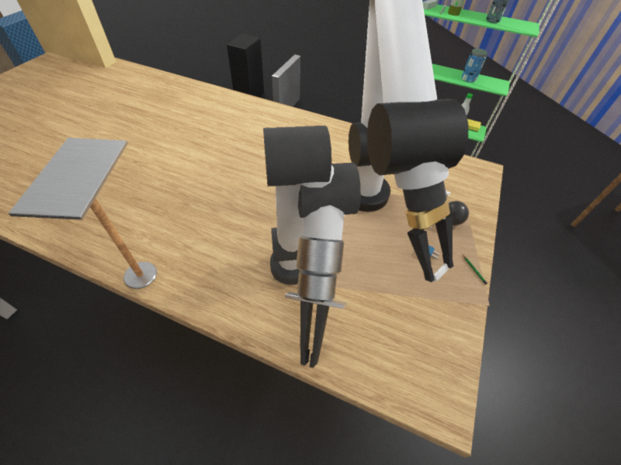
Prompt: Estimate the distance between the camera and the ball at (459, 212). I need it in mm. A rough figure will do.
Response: 891 mm

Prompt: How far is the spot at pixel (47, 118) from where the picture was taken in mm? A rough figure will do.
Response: 1172 mm

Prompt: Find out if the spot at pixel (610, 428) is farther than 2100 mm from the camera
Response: No

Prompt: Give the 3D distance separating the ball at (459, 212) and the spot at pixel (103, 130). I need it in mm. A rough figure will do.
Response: 1147 mm

